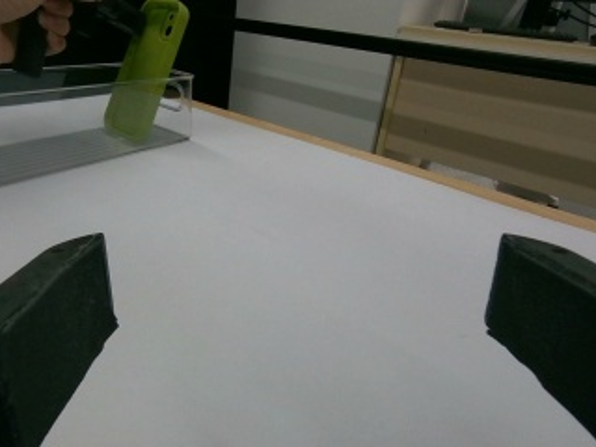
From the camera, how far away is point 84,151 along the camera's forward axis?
0.366 metres

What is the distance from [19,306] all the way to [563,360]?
93mm

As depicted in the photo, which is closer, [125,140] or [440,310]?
[440,310]

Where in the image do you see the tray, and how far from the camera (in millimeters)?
(36,148), 327 millimeters

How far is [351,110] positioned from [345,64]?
0.171 meters

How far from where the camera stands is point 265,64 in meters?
1.712

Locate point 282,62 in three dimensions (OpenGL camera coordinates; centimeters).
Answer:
(-6.9, 66.4, -166.6)

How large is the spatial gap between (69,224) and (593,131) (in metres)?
1.416

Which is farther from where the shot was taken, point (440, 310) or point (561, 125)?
point (561, 125)

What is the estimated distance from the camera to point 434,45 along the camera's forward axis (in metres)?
1.071

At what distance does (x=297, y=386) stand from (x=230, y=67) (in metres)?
1.543

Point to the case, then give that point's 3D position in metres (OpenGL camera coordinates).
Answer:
(144,71), at (-0.169, 0.166, -0.429)

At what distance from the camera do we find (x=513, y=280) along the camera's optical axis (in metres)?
0.087

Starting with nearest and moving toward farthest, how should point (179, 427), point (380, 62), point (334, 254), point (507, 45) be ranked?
1. point (179, 427)
2. point (334, 254)
3. point (507, 45)
4. point (380, 62)

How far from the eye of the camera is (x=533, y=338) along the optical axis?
0.083 m

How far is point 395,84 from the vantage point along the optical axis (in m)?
1.491

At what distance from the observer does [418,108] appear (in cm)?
148.5

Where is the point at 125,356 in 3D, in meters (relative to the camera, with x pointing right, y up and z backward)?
(-0.083, -0.064, -0.187)

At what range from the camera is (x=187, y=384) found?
179 millimetres
